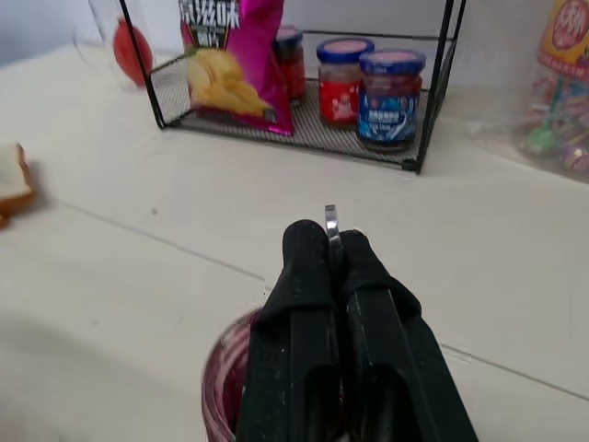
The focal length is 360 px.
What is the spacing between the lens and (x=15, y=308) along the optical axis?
0.772ft

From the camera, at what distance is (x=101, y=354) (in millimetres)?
208

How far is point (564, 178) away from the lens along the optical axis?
324 mm

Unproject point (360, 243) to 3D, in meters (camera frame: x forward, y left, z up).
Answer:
(0.090, -0.017, -0.005)

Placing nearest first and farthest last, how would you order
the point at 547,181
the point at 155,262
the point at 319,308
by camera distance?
the point at 319,308, the point at 155,262, the point at 547,181

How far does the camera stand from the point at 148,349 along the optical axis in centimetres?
20.9

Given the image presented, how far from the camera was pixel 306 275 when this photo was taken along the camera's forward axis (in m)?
0.073

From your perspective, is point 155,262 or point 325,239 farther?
point 155,262

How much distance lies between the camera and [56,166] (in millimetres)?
381

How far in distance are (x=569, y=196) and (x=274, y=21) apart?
30.6cm

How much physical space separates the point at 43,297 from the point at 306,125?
0.295 m

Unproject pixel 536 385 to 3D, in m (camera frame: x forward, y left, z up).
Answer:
(0.182, -0.124, -0.083)

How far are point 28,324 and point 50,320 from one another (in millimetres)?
13

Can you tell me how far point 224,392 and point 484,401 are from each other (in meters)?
0.136

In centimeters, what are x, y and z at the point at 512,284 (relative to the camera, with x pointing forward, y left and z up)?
(23.3, -14.3, -4.1)

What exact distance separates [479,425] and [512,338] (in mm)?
58

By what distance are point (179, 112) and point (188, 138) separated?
0.254ft

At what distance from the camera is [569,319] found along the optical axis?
0.212 metres

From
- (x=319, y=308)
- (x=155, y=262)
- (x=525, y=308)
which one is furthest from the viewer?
(x=155, y=262)

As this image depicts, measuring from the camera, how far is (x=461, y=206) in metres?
0.298

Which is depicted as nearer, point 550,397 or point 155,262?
point 550,397

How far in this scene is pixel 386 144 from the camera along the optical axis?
348 millimetres

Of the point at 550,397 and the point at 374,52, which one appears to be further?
the point at 374,52
